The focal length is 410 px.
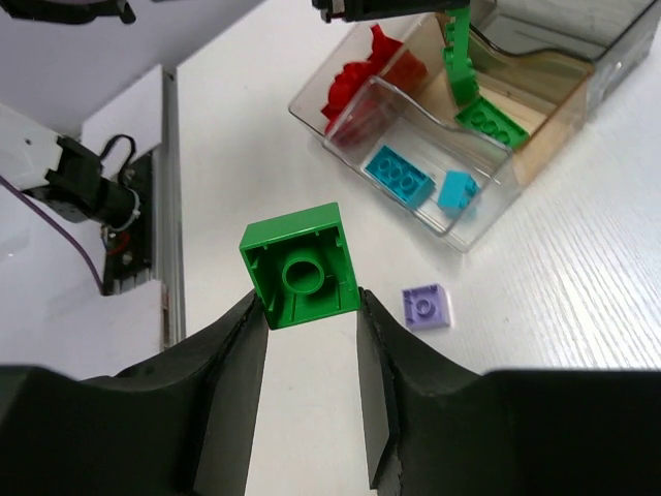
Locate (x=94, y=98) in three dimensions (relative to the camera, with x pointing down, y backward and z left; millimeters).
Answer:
(-299, -769, 454)

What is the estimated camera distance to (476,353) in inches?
12.58

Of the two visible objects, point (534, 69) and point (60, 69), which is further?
point (60, 69)

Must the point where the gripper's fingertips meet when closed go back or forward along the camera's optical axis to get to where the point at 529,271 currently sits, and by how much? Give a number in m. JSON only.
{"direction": "forward", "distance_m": 0.170}

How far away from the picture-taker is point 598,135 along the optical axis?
0.33m

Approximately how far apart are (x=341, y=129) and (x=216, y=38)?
0.43 m

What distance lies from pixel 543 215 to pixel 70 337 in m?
0.64

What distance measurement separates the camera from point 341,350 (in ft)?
1.24

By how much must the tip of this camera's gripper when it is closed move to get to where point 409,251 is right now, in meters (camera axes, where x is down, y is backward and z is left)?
(-0.019, -0.227, -0.079)

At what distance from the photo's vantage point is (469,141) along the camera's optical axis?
0.34 meters

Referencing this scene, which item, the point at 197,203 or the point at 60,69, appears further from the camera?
the point at 60,69

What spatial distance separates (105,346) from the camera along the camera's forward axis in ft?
1.79

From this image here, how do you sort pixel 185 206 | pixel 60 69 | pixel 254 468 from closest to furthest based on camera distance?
pixel 254 468 < pixel 185 206 < pixel 60 69

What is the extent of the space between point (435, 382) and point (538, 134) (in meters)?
0.28

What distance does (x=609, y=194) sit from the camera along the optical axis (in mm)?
309

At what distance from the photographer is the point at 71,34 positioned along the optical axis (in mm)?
663

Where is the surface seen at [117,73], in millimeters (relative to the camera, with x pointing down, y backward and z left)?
(-331, -735, 393)

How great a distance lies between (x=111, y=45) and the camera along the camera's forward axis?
2.262ft

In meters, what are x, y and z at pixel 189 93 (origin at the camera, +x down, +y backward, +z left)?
(-0.263, -0.658, 0.231)

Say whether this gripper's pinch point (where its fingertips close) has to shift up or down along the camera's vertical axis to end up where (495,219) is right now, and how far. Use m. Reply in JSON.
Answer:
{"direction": "up", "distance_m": 0.046}

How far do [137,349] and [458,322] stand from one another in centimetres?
39.9

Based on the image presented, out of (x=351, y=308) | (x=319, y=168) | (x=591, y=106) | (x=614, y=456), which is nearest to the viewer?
(x=614, y=456)

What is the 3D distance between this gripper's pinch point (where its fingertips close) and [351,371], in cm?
23.6

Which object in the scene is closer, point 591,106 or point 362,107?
point 591,106

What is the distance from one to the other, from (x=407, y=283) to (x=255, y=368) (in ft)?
0.88

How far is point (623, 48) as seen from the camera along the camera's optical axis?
0.28m

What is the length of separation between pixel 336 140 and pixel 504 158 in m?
0.17
